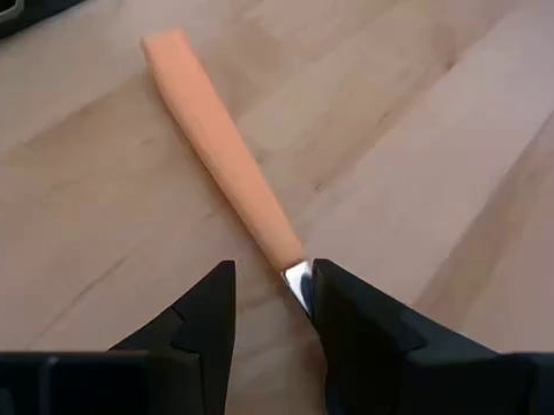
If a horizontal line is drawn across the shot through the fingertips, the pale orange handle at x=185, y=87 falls above it.
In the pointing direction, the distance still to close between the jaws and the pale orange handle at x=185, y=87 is 5.2 cm.
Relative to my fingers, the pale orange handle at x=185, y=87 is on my left.
